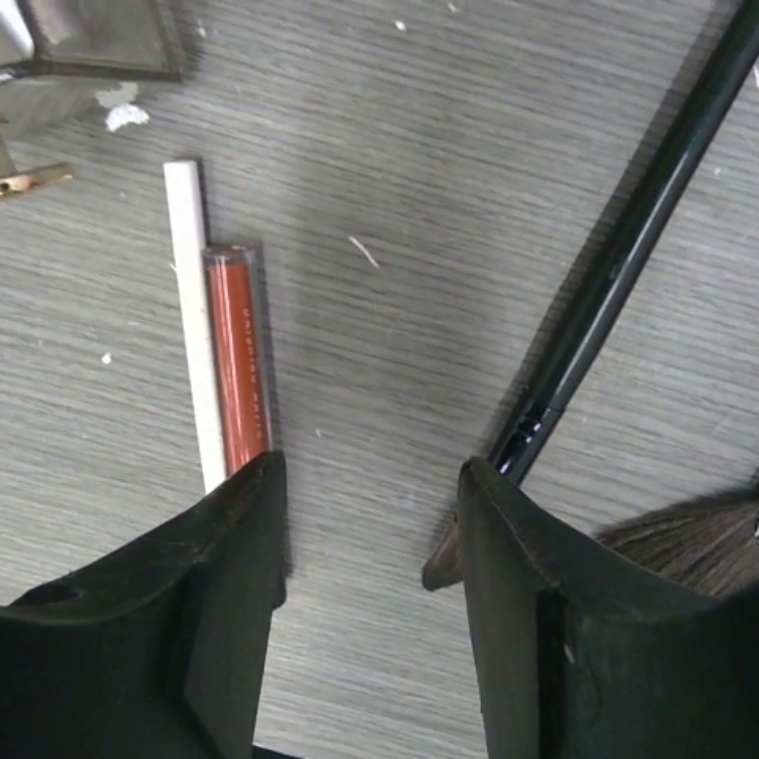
Q: How far do I need to slide sideways to line up with the slim black brush handle near (600, 296)?
A: 0.054 m to the right
Q: fingertips to the slim black brush handle near (600, 296), forward component along the gripper's axis only?
A: 0.036 m
Q: How much reach is still needed along the approach axis to get level with the thin white pencil?
A: 0.060 m
Q: Is the thin white pencil to the gripper's left or to its right?
A: left
